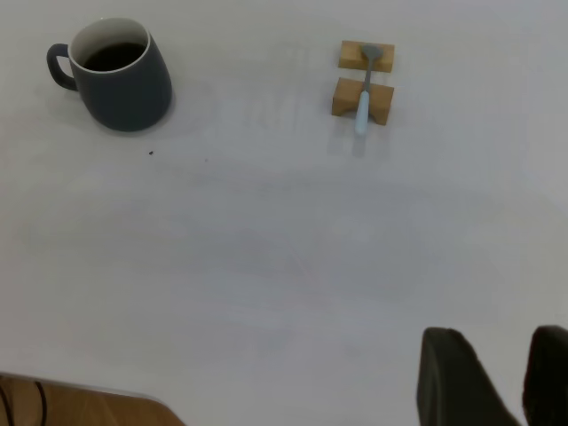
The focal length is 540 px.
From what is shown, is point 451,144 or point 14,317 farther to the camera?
point 451,144

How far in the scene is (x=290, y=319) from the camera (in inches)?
18.73

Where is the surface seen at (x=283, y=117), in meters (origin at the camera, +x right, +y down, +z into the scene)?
(0.004, -0.109, 0.586)

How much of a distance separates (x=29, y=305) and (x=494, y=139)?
48.3 centimetres

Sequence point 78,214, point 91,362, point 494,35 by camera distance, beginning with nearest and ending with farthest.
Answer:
point 91,362 < point 78,214 < point 494,35

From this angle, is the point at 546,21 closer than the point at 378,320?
No

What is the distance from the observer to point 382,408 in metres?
0.44

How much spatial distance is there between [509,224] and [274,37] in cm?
33.9

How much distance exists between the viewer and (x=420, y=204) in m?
0.53

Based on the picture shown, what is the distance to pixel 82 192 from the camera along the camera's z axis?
54.2cm

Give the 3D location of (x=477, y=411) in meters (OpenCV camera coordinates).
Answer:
(0.032, 0.031, 0.088)

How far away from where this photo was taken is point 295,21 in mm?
657

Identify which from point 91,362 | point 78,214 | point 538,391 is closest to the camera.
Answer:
point 538,391

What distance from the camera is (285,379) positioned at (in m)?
0.45

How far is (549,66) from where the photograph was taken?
2.034 ft

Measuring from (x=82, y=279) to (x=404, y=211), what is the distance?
310 millimetres

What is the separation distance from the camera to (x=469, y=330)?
0.47 meters

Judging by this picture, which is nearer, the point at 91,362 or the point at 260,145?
the point at 91,362

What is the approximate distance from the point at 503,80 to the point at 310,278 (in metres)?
0.33

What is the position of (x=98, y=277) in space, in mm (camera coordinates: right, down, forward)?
(-166, 54, 497)

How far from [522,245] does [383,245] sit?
0.13m

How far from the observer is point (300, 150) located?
0.56m

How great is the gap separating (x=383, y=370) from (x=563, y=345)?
1.172 ft
